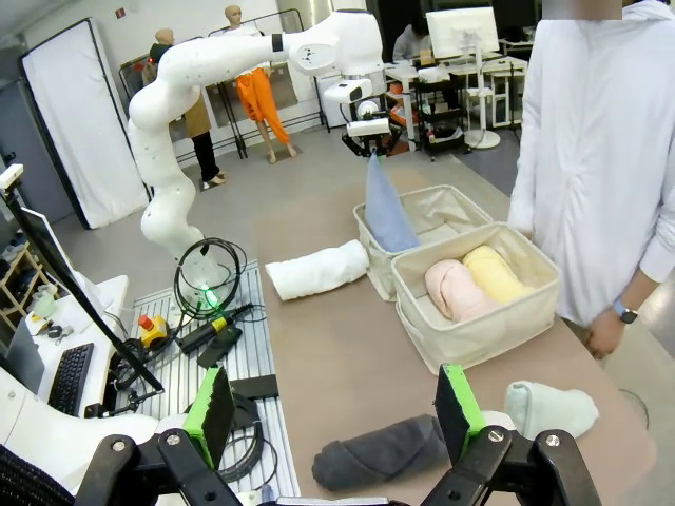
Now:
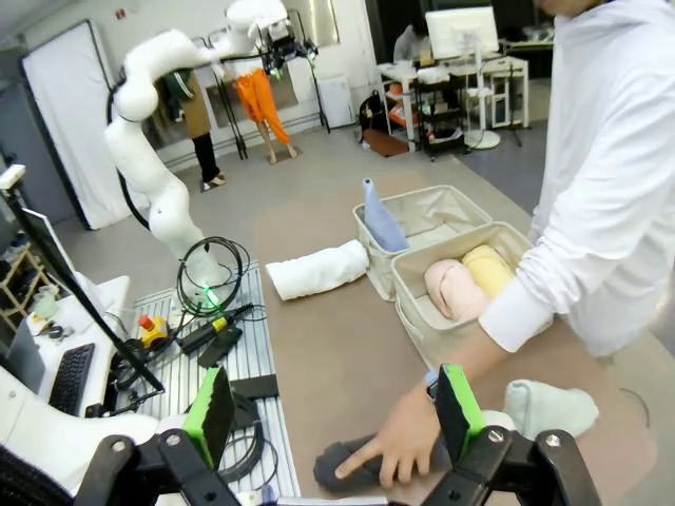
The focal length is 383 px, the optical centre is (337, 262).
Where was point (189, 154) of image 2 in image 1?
[188, 153]
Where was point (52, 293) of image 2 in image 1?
[50, 292]
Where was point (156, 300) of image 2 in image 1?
[155, 300]
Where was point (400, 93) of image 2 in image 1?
[400, 92]
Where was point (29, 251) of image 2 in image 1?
[27, 250]
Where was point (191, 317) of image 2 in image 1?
[190, 318]
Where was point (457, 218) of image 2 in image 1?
[457, 218]
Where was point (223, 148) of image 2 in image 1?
[222, 147]
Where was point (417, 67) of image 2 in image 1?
[417, 67]
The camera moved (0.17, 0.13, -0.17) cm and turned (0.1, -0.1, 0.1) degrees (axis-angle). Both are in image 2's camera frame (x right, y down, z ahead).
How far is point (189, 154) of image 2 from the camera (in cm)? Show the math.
In image 1: (188, 153)
Lens distortion: too large to triangulate
Depth ≈ 407.8 cm
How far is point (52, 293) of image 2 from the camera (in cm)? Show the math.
In image 1: (50, 292)
Lens distortion: too large to triangulate
Depth ≈ 129.6 cm
